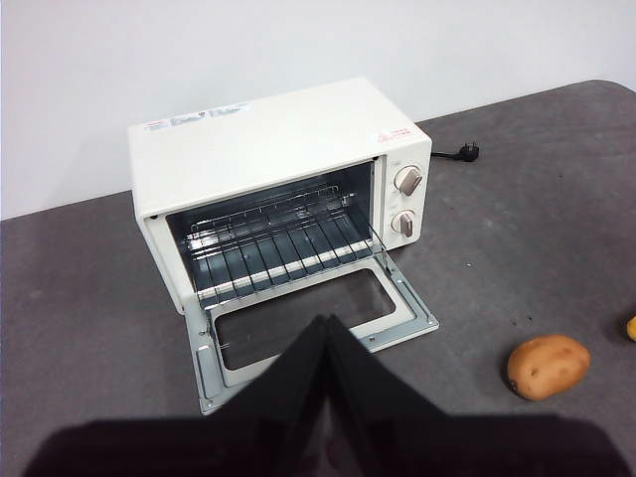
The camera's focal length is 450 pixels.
Prompt: After a quarter turn to the left, which edge would the potato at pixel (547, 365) be closer to, the bottom or top?
Response: top

Prompt: Sliding the camera sideways to centre the potato, which way should it move, right or left?
Response: right

